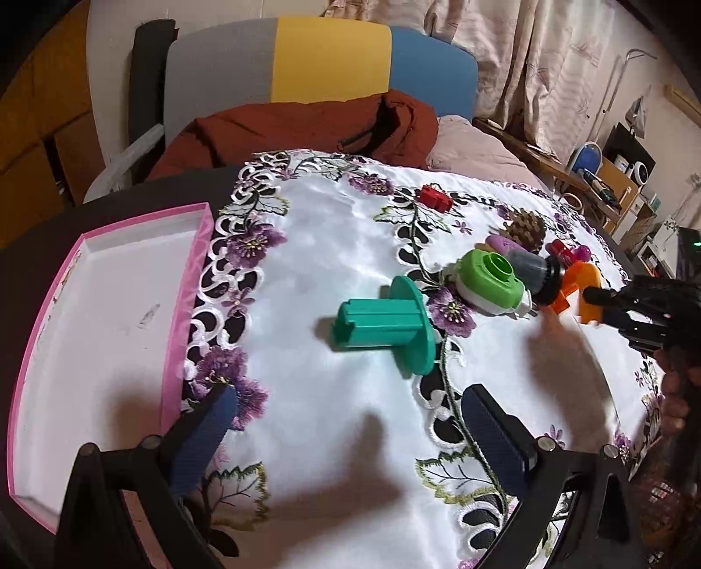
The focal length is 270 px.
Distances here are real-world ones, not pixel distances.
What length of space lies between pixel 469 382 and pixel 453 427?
0.037 metres

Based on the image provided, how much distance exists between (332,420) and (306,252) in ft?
0.480

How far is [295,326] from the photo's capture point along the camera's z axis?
189 millimetres

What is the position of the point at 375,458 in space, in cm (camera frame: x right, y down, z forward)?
(1.7, 9.1, 14.2)

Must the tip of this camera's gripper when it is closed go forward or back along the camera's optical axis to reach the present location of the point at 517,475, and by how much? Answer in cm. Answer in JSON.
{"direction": "back", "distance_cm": 7.3}

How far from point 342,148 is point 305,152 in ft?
0.712

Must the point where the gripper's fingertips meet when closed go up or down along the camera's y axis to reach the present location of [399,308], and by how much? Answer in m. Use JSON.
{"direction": "up", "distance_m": 0.033}

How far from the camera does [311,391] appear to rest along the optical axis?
0.163 metres

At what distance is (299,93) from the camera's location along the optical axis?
0.639 metres

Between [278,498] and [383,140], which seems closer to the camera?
[278,498]

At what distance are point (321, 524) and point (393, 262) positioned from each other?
21.5 centimetres

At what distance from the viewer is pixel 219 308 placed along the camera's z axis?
0.630 ft

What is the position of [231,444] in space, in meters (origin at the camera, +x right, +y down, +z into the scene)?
(-0.069, 0.083, 0.135)

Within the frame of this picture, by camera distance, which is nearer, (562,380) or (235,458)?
(235,458)

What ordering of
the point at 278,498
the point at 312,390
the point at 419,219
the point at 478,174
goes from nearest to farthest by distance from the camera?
the point at 278,498
the point at 312,390
the point at 419,219
the point at 478,174

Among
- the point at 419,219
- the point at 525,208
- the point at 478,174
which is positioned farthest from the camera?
the point at 478,174

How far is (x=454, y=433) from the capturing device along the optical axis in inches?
6.09

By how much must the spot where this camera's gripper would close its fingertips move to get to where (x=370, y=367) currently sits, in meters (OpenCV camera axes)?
(0.016, 0.007, 0.049)

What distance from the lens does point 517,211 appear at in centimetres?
39.3

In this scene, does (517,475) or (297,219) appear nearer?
(517,475)

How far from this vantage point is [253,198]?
0.284 m

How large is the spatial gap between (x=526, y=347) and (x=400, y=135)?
1.829 ft

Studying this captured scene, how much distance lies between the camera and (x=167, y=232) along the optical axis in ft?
0.762

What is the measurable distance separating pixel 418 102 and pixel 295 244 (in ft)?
2.221

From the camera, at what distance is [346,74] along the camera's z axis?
0.617 metres

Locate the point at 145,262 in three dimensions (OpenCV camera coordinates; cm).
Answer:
(-20.1, -4.3, 21.0)

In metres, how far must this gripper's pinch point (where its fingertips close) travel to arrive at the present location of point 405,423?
0.061
